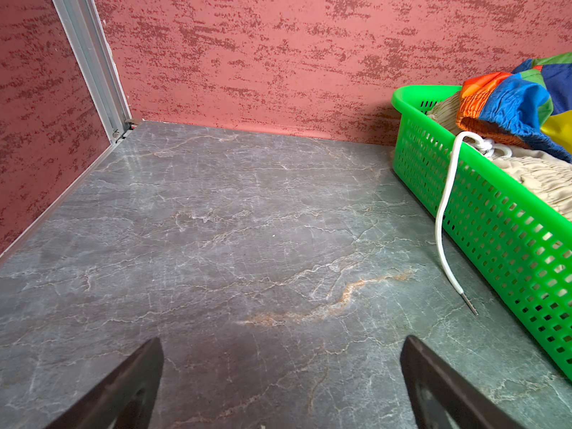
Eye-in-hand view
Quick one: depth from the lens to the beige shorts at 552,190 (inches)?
7.7 in

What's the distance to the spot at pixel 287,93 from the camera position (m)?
0.398 m

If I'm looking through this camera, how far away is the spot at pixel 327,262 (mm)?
241 mm

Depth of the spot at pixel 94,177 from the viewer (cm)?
29.2 cm

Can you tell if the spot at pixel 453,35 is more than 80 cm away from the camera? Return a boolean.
false

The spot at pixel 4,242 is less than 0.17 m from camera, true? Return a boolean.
false

